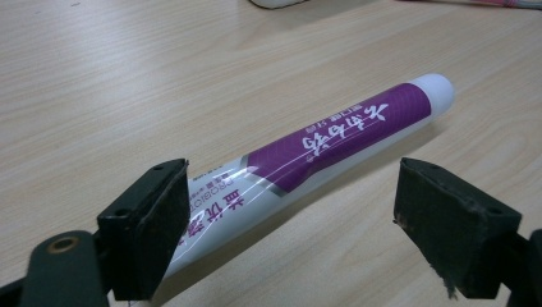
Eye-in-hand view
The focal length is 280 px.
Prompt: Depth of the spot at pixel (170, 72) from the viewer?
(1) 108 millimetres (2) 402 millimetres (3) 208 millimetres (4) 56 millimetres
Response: 3

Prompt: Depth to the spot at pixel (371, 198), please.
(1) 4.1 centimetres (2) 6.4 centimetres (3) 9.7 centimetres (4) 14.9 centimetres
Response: 4

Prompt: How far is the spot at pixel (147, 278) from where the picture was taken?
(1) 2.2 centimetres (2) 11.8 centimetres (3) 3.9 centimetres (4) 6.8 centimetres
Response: 4

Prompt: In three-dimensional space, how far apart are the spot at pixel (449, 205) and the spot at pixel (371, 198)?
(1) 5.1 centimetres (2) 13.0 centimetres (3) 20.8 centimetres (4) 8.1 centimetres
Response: 4

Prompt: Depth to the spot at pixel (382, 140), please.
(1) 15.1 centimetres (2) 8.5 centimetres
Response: 1

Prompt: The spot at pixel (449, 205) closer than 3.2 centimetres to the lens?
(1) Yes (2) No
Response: 2

